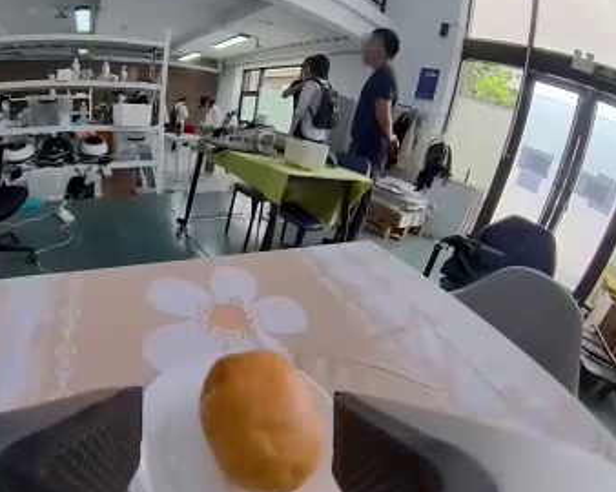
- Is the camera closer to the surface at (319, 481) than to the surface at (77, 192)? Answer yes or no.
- yes
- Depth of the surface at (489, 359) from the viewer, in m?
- 0.31 m
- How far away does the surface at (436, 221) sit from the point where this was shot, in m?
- 3.63 m
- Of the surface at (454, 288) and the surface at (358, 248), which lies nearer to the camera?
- the surface at (358, 248)
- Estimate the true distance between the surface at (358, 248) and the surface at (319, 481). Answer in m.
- 0.40 m
